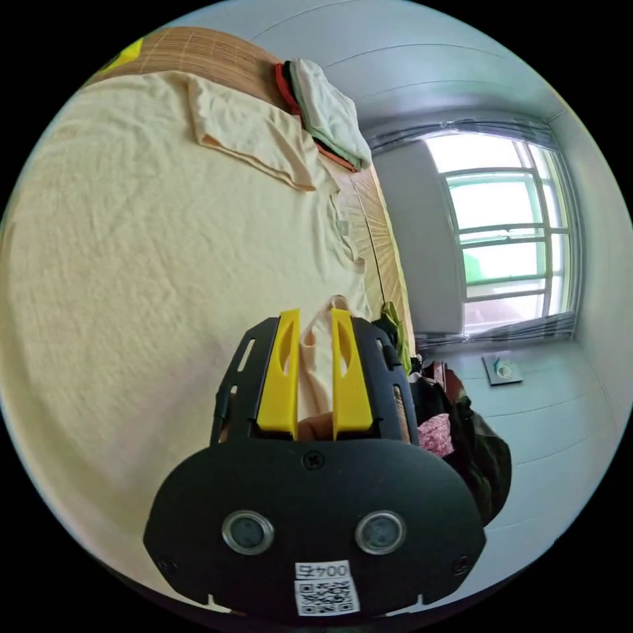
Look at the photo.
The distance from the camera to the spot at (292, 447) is 4.8 cm.
